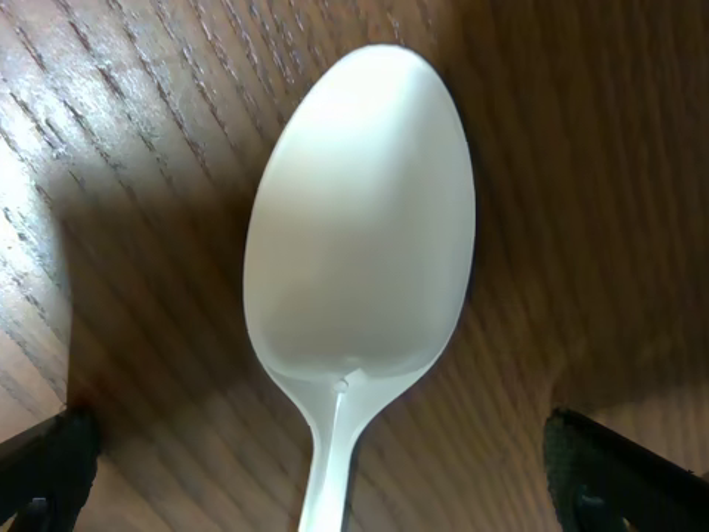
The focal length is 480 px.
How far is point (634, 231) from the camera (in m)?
0.082
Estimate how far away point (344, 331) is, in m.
0.083
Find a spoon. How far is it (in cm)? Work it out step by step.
Location: (361, 231)
Edge pixels: (244, 277), (463, 301)
Size in pixels = √((463 − 244)² + (301 − 277)²) = 220 px
Physical size ≈ 3.8 cm
Depth = focal length × physical size ÷ size in pixels = 480 × 3.8 ÷ 220 = 8.3 cm
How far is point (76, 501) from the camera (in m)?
0.090
